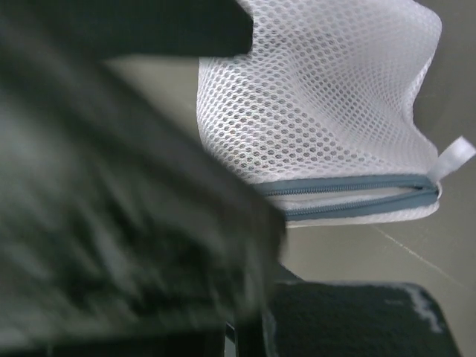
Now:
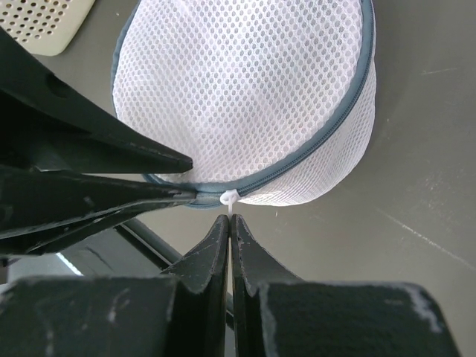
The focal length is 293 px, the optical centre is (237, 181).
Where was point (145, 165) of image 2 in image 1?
moved
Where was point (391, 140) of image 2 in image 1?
hidden
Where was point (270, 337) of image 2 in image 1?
on the gripper
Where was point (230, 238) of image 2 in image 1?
on the gripper
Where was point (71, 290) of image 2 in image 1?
on the gripper
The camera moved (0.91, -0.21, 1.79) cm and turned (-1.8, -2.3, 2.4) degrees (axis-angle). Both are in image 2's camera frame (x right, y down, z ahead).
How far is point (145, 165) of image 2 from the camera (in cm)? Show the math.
Same point in image 1: it moved, so can't triangulate
Depth by eye ≈ 14.3 cm
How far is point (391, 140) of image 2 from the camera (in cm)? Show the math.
Same point in image 1: hidden, so can't triangulate
Depth by eye ≈ 24.7 cm
